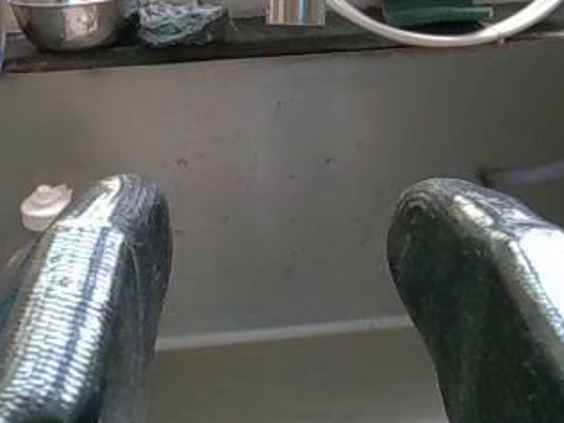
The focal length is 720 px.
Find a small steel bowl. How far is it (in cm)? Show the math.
Location: (72, 15)
Edge pixels: (19, 22), (136, 7)
Size in the image = sqrt((136 - 19)^2 + (22 - 7)^2) = 118 px
Real size: about 7.2 cm
Depth = focal length * real size / size in the image = 720 * 7.2 / 118 = 43.9 cm
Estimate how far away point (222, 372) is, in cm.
51.0
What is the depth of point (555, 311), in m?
0.063
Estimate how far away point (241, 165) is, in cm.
48.0
